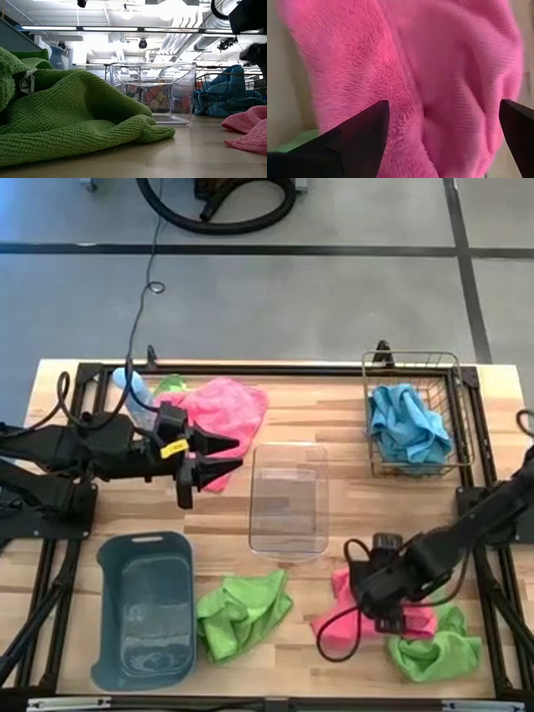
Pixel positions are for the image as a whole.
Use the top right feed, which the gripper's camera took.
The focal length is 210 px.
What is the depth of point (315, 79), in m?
0.133
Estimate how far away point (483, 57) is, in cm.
12.3
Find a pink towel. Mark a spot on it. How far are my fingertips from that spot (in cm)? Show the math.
Where the fingertips would meet: at (448, 108), depth: about 10.9 cm
Pink towel: at (430, 85), depth: about 14.0 cm
Forward = object depth - fingertip depth = 14.0 - 10.9 = 3.1 cm
Right of the fingertips: about -0.8 cm
Down from the fingertips: about -1.0 cm
Distance = sqrt(forward^2 + right^2 + down^2) = sqrt(3.1^2 + (-0.8)^2 + (-1.0)^2) = 3.4 cm
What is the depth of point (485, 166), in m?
0.132
